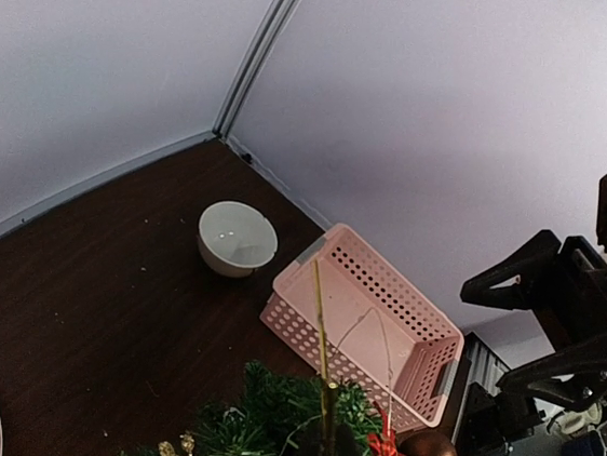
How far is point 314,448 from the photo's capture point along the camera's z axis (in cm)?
7.3

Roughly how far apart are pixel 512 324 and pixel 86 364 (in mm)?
750

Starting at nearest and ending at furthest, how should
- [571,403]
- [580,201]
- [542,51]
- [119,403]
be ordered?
[571,403] → [119,403] → [542,51] → [580,201]

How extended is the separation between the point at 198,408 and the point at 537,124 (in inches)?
24.96

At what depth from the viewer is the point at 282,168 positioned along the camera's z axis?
760mm

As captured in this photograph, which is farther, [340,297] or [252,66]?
[252,66]

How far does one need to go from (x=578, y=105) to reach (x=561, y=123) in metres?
0.044

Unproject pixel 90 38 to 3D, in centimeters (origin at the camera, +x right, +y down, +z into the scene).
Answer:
(-26.1, -23.3, 35.3)

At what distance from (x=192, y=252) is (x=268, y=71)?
15.33 inches

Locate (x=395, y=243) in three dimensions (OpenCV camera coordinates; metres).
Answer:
(0.183, 0.030, 0.705)

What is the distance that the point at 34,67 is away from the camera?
1.022ft

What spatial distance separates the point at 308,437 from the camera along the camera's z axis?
79mm

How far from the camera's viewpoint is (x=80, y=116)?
1.410 ft

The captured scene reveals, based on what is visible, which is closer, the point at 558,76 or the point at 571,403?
the point at 571,403

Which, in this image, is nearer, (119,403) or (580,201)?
(119,403)

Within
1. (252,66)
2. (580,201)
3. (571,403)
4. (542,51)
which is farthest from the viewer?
(252,66)

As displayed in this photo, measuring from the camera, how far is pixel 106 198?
508 mm

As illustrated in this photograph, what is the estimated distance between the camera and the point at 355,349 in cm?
54.1

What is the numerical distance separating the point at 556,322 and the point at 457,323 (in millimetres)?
541

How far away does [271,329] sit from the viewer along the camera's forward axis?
0.494 meters

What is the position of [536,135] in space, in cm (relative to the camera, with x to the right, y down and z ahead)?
(37.1, -15.5, 49.1)

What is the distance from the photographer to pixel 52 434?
276 millimetres

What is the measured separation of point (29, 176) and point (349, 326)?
1.762 feet
